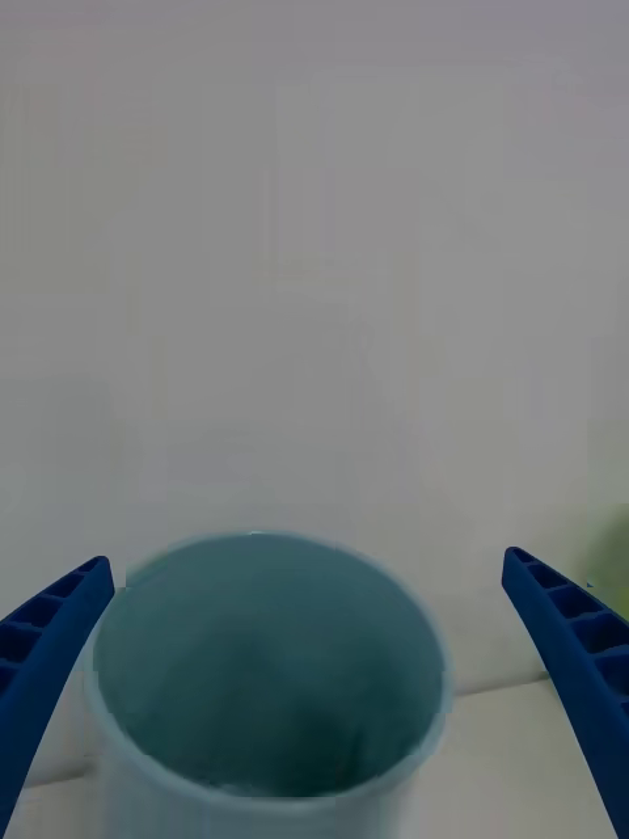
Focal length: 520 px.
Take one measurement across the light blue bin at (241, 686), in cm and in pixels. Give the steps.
Actual size ≈ 14.7 cm
Edge pixels: (88, 685), (450, 685)
Size in the image = 450 - 88 = 362 px
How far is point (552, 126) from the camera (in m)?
0.313
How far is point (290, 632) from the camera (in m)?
0.324
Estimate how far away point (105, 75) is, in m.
0.237
